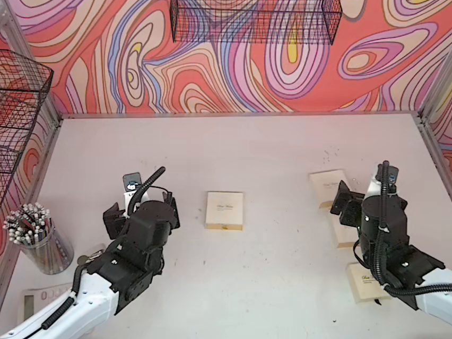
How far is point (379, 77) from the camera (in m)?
1.160
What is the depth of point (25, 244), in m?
0.778
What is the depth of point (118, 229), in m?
0.733
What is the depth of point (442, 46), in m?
1.081
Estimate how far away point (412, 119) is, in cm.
122.4
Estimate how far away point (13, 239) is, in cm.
76.7
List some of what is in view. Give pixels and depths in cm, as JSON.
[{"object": "clear cup of pens", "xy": [32, 226], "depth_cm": 77.7}]
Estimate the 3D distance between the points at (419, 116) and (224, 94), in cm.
63.6
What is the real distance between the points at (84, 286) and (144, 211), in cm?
13.7
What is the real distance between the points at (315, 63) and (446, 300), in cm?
75.2
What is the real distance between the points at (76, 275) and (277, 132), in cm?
82.4
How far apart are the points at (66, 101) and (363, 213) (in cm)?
96.0
